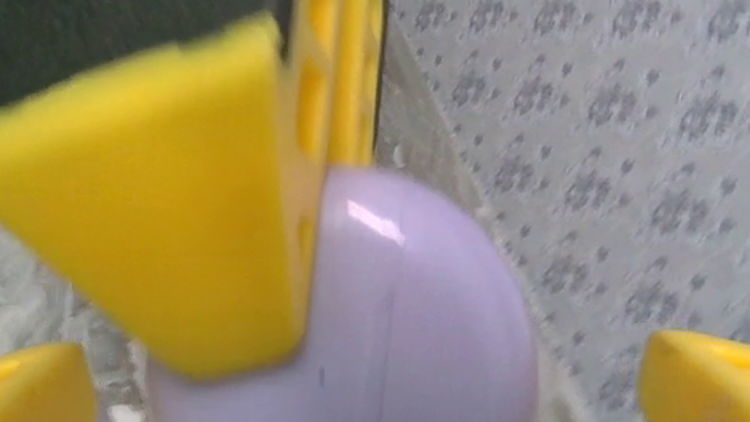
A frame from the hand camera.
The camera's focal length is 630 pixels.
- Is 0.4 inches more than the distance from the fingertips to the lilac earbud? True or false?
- False.
